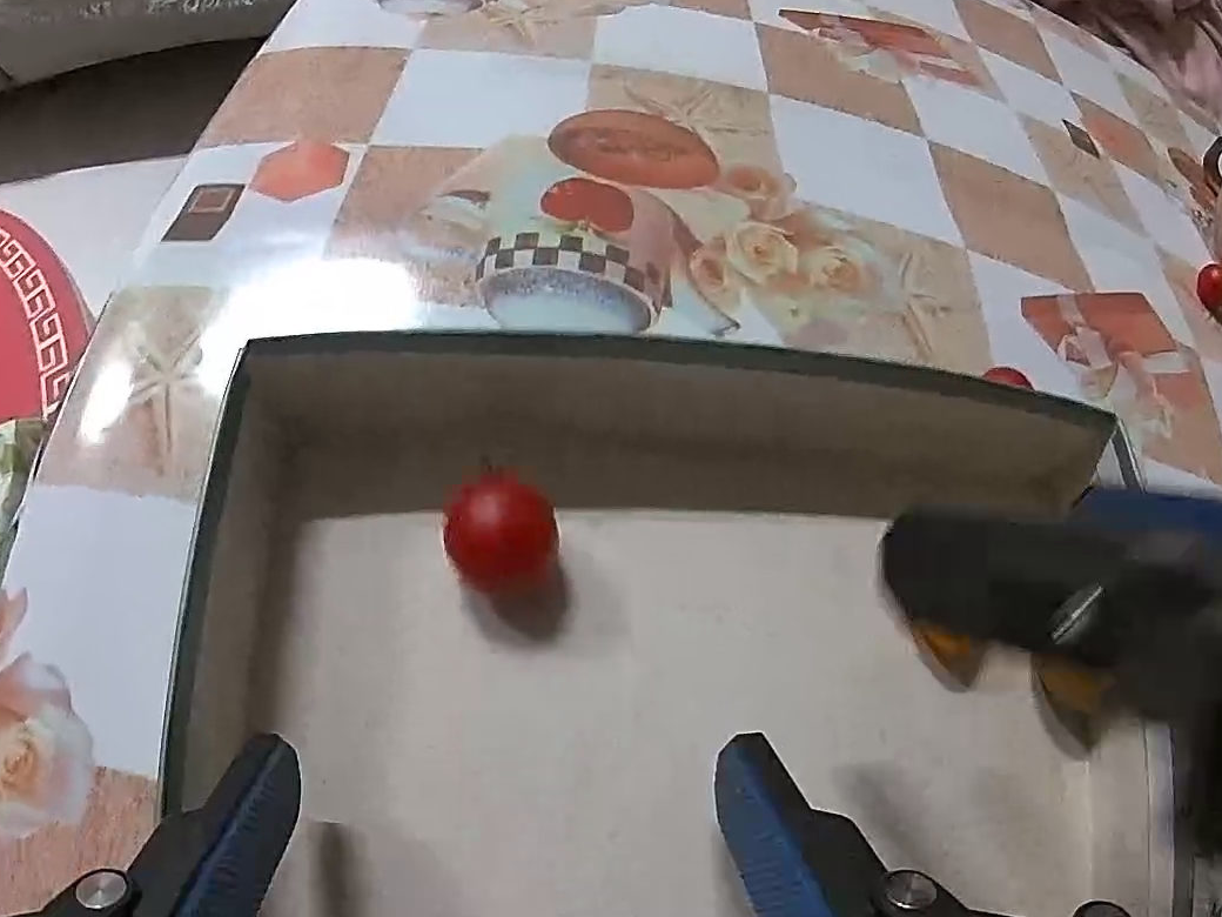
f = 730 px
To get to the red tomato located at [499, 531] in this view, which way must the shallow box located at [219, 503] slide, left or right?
right

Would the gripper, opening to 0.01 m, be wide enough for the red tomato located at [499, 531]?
no

